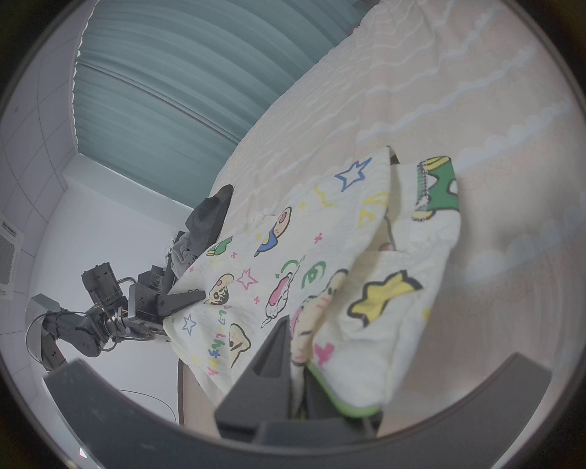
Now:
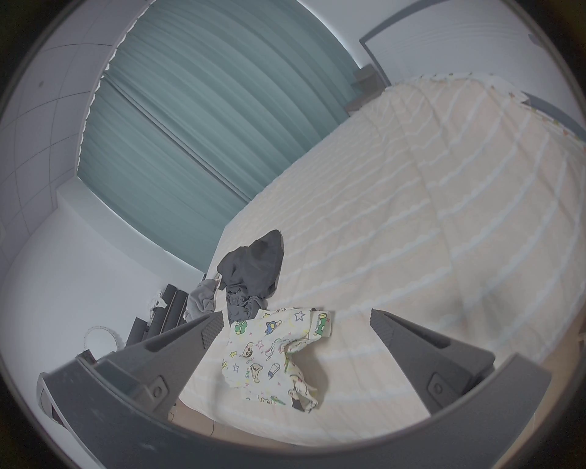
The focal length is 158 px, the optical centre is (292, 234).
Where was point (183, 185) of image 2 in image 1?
[175, 136]
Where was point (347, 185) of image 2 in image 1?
[290, 129]
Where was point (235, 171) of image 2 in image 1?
[222, 113]
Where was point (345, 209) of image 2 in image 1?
[273, 165]
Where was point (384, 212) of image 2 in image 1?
[296, 174]
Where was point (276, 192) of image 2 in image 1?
[252, 136]
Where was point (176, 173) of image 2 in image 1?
[165, 126]
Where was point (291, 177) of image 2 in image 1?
[268, 116]
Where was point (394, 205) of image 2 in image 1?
[311, 163]
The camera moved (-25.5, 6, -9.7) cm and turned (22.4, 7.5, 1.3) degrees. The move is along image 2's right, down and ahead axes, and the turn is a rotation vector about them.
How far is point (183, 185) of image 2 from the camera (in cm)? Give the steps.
Match in image 1: (175, 136)
Lens distortion: too large to triangulate
Depth ≈ 153.8 cm
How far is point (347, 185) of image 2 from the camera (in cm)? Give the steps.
Match in image 1: (290, 129)
Lens distortion: too large to triangulate
Depth ≈ 52.6 cm
